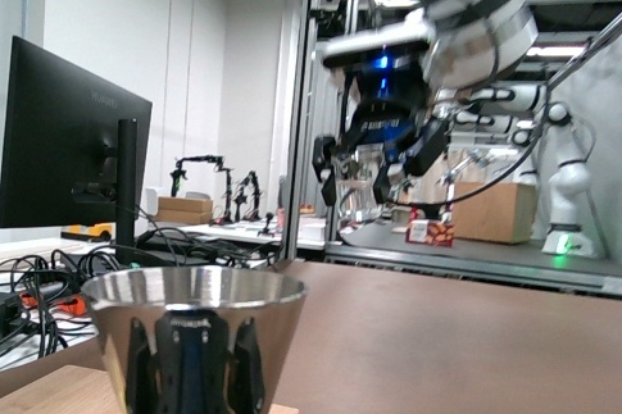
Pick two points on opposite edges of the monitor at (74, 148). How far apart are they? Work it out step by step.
Actual span ≈ 31.3 cm
Edge pixels: (68, 224), (82, 68)
Span in pixels = √((82 − 68)² + (224 − 68)²) = 157 px
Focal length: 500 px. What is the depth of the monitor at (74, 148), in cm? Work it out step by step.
Depth = focal length × actual span / span in pixels = 500 × 31.3 / 157 = 99.7 cm
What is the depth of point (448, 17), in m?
0.484
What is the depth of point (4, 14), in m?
2.814
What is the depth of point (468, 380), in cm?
58.3
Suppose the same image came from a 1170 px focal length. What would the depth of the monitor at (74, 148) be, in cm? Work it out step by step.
Depth = focal length × actual span / span in pixels = 1170 × 31.3 / 157 = 233.3 cm
